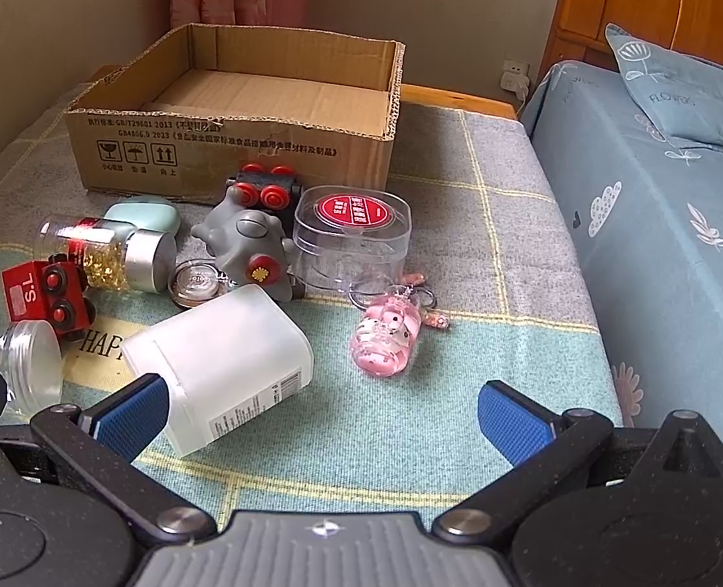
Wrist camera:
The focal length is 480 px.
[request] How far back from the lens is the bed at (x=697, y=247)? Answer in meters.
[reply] Looks like 0.61 m.
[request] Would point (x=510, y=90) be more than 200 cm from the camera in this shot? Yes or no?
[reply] No.
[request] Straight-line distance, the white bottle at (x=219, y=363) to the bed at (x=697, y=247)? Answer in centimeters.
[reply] Close to 71 cm.
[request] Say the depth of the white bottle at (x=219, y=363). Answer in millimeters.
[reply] That's 218 mm.
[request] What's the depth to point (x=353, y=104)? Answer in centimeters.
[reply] 47 cm, roughly.
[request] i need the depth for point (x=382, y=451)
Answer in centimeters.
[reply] 24 cm or so.
